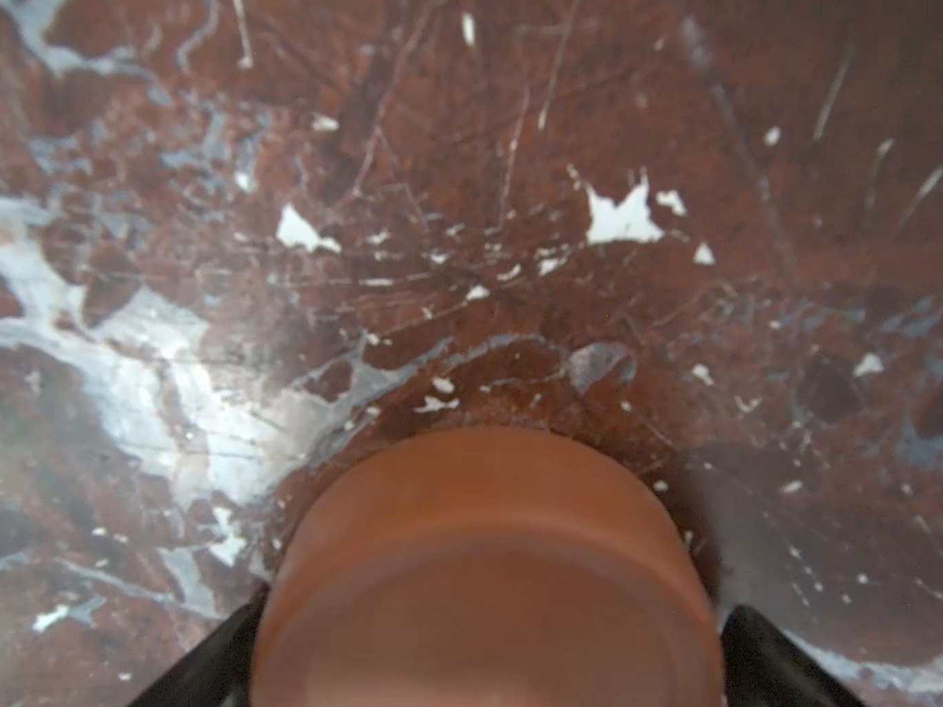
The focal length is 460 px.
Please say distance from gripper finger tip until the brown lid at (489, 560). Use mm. Looks like 35 millimetres.
